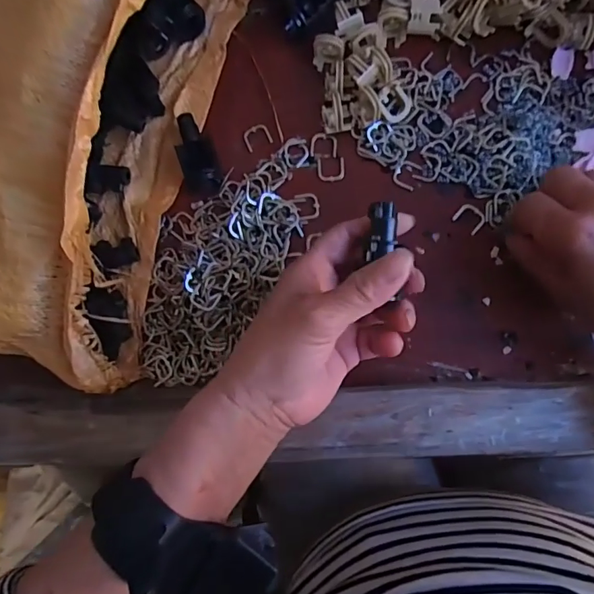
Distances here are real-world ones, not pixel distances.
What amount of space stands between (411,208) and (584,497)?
27.4cm

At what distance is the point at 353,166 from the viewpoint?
325 millimetres

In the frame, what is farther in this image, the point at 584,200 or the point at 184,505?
the point at 584,200

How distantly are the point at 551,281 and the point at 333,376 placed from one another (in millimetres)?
140

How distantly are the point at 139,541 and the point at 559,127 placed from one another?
0.345 metres

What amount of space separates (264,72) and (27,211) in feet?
0.619

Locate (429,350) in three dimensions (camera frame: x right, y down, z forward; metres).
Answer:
(0.088, 0.036, 0.306)

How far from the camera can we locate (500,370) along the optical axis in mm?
300

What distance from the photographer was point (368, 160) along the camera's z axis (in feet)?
1.064

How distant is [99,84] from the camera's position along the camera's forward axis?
0.262 m

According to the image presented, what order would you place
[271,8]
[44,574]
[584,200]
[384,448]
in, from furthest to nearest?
[271,8], [384,448], [584,200], [44,574]

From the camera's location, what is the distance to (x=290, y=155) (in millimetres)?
331

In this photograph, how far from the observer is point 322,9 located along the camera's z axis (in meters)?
0.324

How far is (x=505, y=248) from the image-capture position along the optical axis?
305 millimetres

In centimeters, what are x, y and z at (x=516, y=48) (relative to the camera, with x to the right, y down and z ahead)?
(15.3, -17.4, 32.2)

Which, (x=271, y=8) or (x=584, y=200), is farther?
(x=271, y=8)

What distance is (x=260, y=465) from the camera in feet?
0.789

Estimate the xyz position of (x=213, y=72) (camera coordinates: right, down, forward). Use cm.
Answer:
(-6.3, -16.8, 34.4)

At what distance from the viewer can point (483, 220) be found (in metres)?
0.312

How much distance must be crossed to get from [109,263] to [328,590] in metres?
0.258

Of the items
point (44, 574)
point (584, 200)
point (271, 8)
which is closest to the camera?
point (44, 574)

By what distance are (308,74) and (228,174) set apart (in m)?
0.093

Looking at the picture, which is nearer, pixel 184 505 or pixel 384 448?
pixel 184 505
